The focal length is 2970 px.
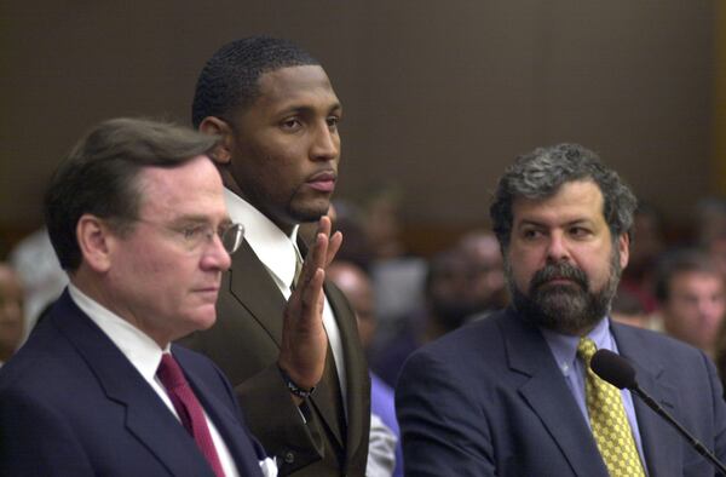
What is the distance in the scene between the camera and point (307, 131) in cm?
581

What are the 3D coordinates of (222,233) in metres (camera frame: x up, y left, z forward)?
(0.01, 0.22, 4.73)

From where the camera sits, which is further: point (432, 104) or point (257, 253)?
point (432, 104)

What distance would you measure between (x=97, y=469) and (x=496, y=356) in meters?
2.24

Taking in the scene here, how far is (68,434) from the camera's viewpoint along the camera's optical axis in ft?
13.9

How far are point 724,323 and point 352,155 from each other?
10262 mm

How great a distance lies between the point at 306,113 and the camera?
5.82 m

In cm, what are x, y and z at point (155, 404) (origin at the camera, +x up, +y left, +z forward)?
(-25, 32, 452)

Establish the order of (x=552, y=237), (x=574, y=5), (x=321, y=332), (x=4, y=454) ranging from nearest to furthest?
(x=4, y=454) < (x=321, y=332) < (x=552, y=237) < (x=574, y=5)

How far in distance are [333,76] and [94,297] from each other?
14561 mm

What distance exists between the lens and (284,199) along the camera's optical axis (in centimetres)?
580

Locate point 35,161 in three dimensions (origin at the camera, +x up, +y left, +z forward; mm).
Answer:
(483, 2057, 18687)

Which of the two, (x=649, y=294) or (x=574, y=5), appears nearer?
(x=649, y=294)

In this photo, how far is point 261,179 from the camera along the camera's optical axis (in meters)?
5.78

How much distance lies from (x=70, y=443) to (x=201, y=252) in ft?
1.55

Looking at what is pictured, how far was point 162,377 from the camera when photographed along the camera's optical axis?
4711 mm

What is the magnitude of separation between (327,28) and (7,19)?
2022 millimetres

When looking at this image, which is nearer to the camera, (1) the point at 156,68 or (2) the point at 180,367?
(2) the point at 180,367

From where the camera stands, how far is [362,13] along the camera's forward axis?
19.0m

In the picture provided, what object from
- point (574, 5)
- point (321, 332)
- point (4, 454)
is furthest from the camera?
point (574, 5)

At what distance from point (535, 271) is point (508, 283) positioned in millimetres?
174

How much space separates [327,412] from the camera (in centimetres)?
567

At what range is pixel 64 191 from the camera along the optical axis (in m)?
4.54
